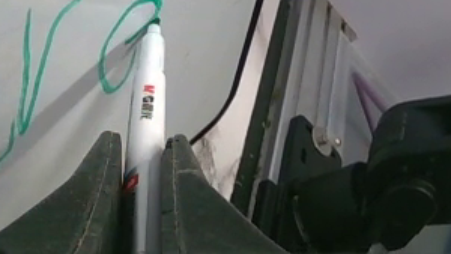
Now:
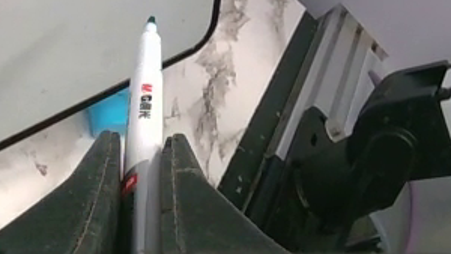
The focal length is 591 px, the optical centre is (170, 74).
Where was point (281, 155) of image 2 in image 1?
[274, 179]
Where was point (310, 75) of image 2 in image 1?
[290, 78]
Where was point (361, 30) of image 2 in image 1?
[330, 8]
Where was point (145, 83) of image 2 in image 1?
moved
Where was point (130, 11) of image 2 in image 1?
hidden
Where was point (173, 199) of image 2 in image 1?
on the gripper
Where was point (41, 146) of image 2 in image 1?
hidden
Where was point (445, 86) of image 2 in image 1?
out of view
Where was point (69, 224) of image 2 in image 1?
on the gripper
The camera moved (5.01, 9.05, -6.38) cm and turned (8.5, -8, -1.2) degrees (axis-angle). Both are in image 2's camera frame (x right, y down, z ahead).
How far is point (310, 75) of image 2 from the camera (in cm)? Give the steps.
Match in image 1: (290, 78)
Lens distortion: small
Corrected for the turn = (290, 78) rotated by (-8.5, 8, 1.2) degrees = (380, 172)
Shift in y = 172 - 75 = 97 px
Pixels from centre = 172 - 74 = 98 px
Depth = (focal length * move down - pixels from centre * move ahead) / shift = (591 * 9.05 - 98 * (-6.38)) / 97 = (5348.55 - (-625.24)) / 97 = 5973.79 / 97 = 61.6 cm
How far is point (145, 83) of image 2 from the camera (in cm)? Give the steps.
Match in image 1: it moved, so can't triangulate
Estimated depth ~ 17.2 cm
